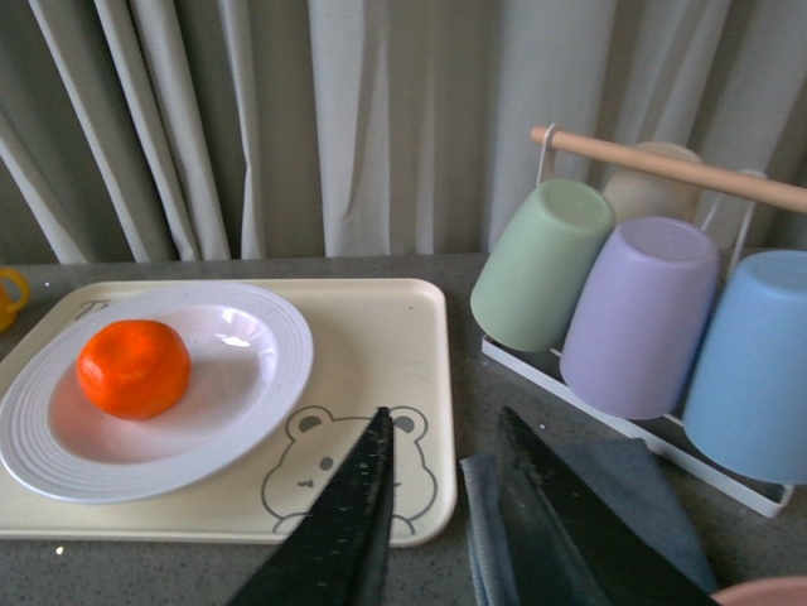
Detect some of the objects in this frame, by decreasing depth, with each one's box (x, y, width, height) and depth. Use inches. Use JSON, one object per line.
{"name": "yellow mug", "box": [0, 268, 30, 64], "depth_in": 19.0}
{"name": "gray curtain", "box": [0, 0, 807, 264], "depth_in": 18.6}
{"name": "beige bear tray", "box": [0, 279, 456, 268], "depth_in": 17.6}
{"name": "white plate", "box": [0, 282, 313, 222], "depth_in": 17.1}
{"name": "beige cup", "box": [603, 141, 99, 82], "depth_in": 14.0}
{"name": "orange fruit", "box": [77, 319, 115, 101], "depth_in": 13.7}
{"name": "white cup rack", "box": [482, 125, 325, 393], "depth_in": 13.6}
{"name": "green cup", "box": [470, 179, 144, 173], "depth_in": 12.9}
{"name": "blue cloth", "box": [460, 439, 257, 167], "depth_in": 12.2}
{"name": "purple cup", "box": [560, 217, 159, 202], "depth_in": 10.4}
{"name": "blue cup", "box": [683, 251, 124, 234], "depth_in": 10.0}

